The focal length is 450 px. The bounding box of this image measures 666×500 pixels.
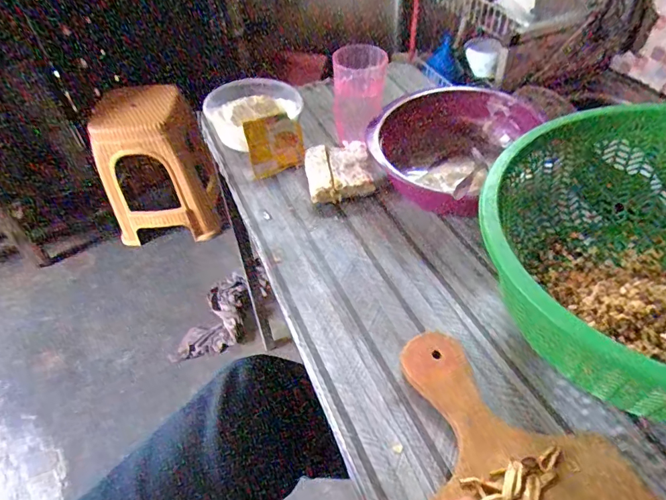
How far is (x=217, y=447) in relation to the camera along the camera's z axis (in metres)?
0.526

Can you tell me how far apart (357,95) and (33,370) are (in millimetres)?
1273

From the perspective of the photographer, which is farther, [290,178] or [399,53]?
[399,53]

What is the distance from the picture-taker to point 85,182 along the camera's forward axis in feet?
4.733

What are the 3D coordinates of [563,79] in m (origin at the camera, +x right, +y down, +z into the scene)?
(0.439, -0.326, 0.873)

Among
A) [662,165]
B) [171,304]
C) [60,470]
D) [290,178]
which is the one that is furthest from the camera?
[171,304]

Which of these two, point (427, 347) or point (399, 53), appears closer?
point (427, 347)

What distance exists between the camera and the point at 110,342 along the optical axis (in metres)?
1.358

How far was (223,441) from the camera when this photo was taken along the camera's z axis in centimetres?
52.9

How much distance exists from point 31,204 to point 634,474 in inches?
64.90

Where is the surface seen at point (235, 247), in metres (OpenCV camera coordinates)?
(-0.356, -0.007, 1.604)

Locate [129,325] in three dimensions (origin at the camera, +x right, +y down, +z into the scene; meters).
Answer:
(-0.654, 0.243, 1.409)

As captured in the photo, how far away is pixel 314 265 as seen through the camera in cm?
51.5

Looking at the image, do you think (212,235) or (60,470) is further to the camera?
(212,235)

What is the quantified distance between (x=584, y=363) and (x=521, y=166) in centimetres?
21.0

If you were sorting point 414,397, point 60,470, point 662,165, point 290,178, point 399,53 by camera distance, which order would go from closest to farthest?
1. point 414,397
2. point 662,165
3. point 290,178
4. point 60,470
5. point 399,53

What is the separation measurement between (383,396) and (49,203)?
4.776 ft

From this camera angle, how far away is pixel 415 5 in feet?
5.599

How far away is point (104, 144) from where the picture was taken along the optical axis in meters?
1.366

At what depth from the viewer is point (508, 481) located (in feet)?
1.110

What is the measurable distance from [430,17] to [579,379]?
1708 mm

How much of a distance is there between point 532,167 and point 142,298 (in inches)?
52.49

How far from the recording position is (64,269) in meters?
1.514
